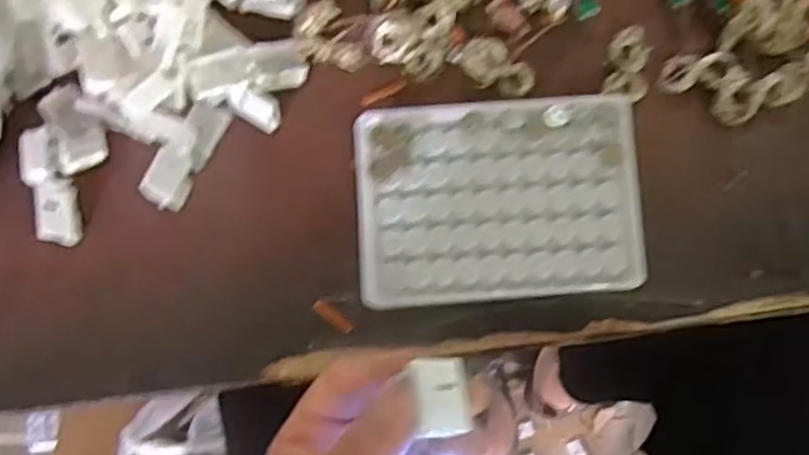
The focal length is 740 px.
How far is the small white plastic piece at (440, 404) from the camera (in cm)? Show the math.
Edges: (440, 357), (440, 439)
Real size ≈ 2.9 cm
Apparent size = 439 - 357 = 82 px
Distance = focal length * real size / apparent size = 740 * 2.9 / 82 = 26.2 cm
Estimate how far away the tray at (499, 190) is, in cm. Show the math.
Edges: (356, 198), (640, 198)
Real size ≈ 13.6 cm
Apparent size = 640 - 356 = 284 px
Distance = focal length * real size / apparent size = 740 * 13.6 / 284 = 35.4 cm
